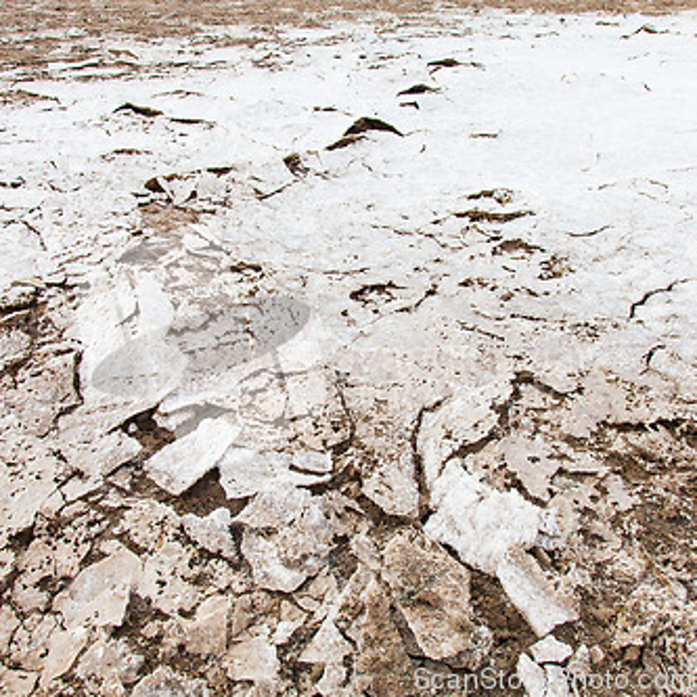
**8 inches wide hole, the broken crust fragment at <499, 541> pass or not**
Yes

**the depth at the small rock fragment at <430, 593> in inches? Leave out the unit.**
35.6

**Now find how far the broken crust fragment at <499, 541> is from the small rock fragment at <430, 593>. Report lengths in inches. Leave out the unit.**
5.0

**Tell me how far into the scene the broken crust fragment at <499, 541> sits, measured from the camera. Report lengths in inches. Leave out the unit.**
37.7

